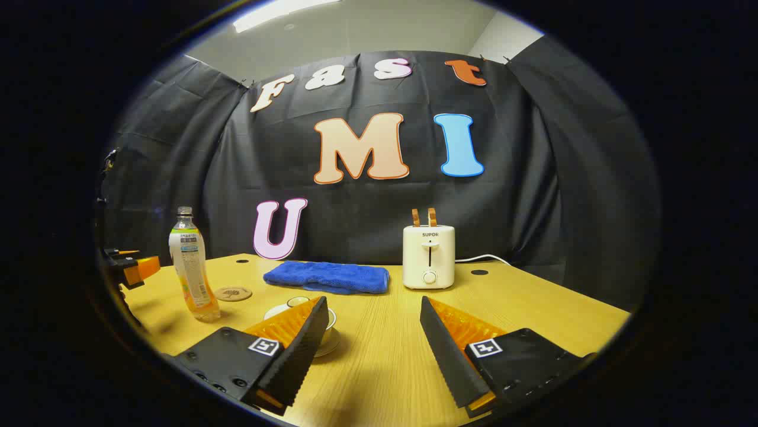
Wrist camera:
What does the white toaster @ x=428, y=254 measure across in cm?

12.3 cm

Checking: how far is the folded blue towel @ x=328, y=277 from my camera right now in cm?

43.0 cm

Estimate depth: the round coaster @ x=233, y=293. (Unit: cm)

30.8 cm

